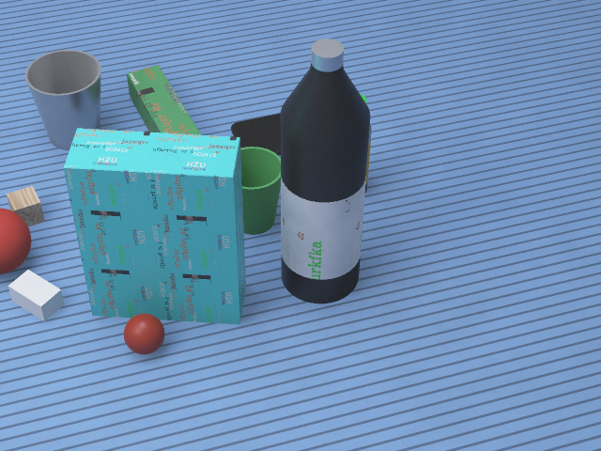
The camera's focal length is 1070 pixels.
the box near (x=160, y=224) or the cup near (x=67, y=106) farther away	The cup
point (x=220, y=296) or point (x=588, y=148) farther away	Point (x=588, y=148)
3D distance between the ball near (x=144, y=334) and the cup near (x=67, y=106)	342 millimeters
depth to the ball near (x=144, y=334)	1102 millimeters
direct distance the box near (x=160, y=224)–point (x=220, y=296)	117 millimeters
